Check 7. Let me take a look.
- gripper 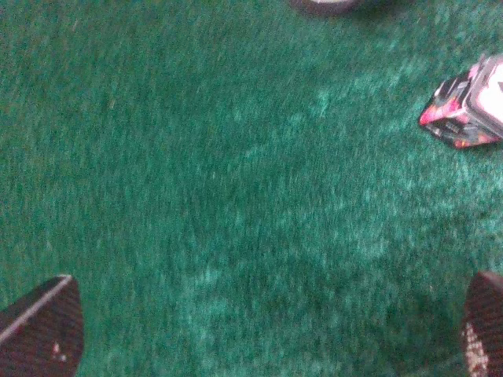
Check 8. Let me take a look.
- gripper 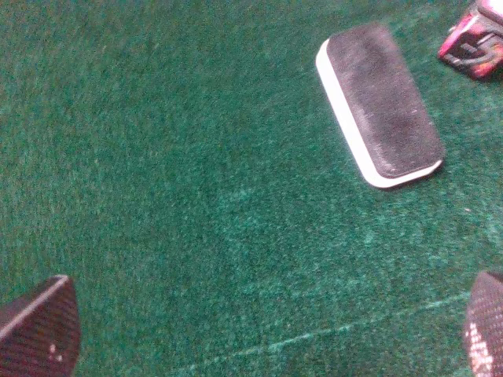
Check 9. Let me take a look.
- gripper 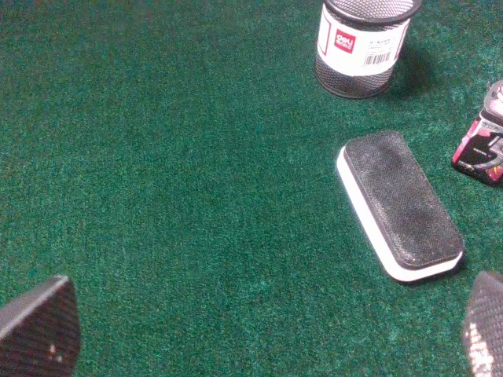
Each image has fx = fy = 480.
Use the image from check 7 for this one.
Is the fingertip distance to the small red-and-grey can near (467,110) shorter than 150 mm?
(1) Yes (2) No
2
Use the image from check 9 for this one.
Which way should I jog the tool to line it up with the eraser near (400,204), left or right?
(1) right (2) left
1
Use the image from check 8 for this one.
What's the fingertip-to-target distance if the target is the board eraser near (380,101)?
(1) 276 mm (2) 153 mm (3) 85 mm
1
